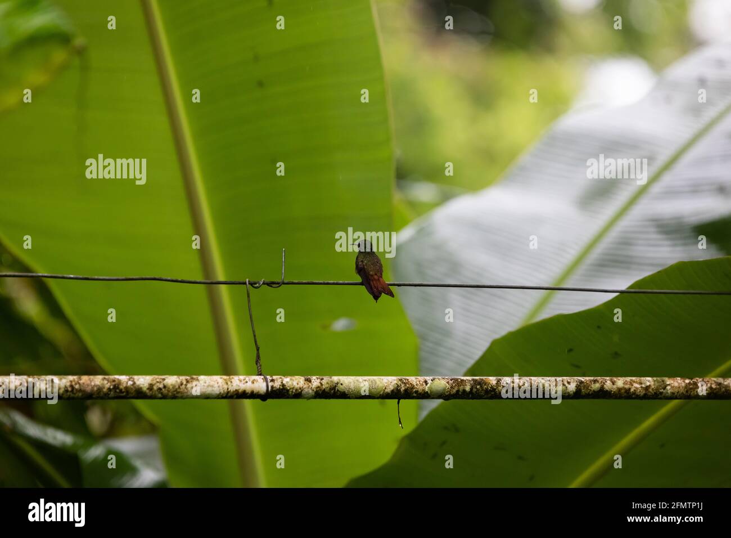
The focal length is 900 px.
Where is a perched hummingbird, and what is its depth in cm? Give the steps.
Pixel: (370, 270)
Edges: (359, 241), (380, 296)
Size in the image = sqrt((380 - 359)**2 + (296 - 241)**2) = 59 px
Physical size ~ 7.9 cm
Distance from the camera = focal length * physical size / size in the image = 900 * 7.9 / 59 = 120.5 cm
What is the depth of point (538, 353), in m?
1.485
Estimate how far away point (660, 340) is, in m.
1.454
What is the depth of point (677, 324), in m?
1.441
